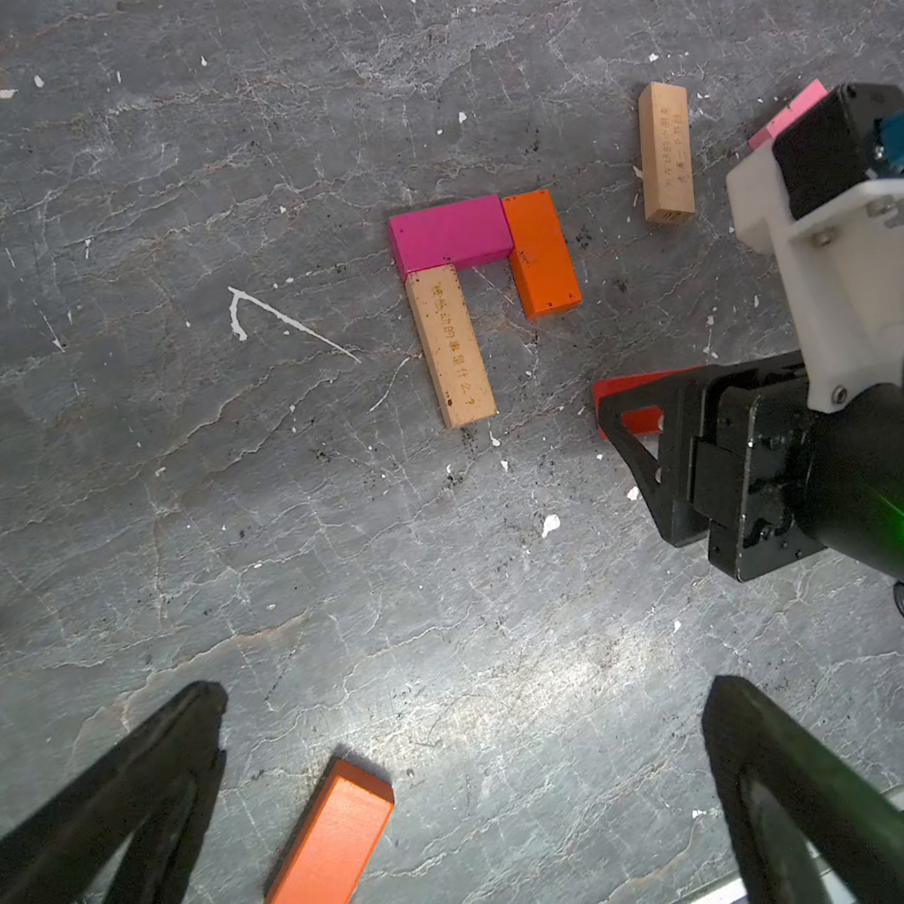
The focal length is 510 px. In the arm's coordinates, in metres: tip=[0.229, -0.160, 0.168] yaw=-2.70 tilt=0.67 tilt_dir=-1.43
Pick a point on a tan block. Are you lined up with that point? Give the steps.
Tan block: pixel (435, 293)
Going straight down, the gripper lands at: (393, 600)
Gap right in the image ≈ 0.017 m
Gap up in the image ≈ 0.140 m
Image right, in the arm's axes = (cos(yaw), sin(yaw)) = (cos(-2.70), sin(-2.70)) = (-0.904, -0.427)
Image up, in the arm's axes = (-sin(yaw), cos(yaw)) = (0.427, -0.904)
Move = gap right · image right + gap up · image up = 0.017 · (-0.904, -0.427) + 0.140 · (0.427, -0.904) = (0.044, -0.134) m
Goal = tip + move = (0.229, -0.160) + (0.044, -0.134) = (0.273, -0.294) m
Distance to move = √(0.044² + (-0.134)²) = 0.141 m
Lined up (within 0.02 m)? 0.141 ≥ 0.02, so no
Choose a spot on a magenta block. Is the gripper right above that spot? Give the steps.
Magenta block: pixel (456, 233)
Going straight down, the gripper lands at: (393, 600)
Gap right in the image ≈ 0.027 m
Gap up in the image ≈ 0.171 m
Image right, in the arm's axes = (cos(yaw), sin(yaw)) = (cos(-2.70), sin(-2.70)) = (-0.904, -0.427)
Image up, in the arm's axes = (-sin(yaw), cos(yaw)) = (0.427, -0.904)
Move = gap right · image right + gap up · image up = 0.027 · (-0.904, -0.427) + 0.171 · (0.427, -0.904) = (0.049, -0.166) m
Goal = tip + move = (0.229, -0.160) + (0.049, -0.166) = (0.278, -0.326) m
Distance to move = √(0.049² + (-0.166)²) = 0.173 m
Lined up (within 0.02 m)? 0.173 ≥ 0.02, so no
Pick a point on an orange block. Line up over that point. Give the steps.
Orange block: pixel (335, 842)
Going straight down, the gripper lands at: (393, 600)
Gap right in the image ≈ -0.023 m
Gap up in the image ≈ -0.091 m
Image right, in the arm's axes = (cos(yaw), sin(yaw)) = (cos(-2.70), sin(-2.70)) = (-0.904, -0.427)
Image up, in the arm's axes = (-sin(yaw), cos(yaw)) = (0.427, -0.904)
Move = gap right · image right + gap up · image up = -0.023 · (-0.904, -0.427) + (-0.091) · (0.427, -0.904) = (-0.018, 0.092) m
Goal = tip + move = (0.229, -0.160) + (-0.018, 0.092) = (0.211, -0.068) m
Distance to move = √((-0.018)² + 0.092²) = 0.094 m
Already lined up (within 0.02 m)? 0.094 ≥ 0.02, so no
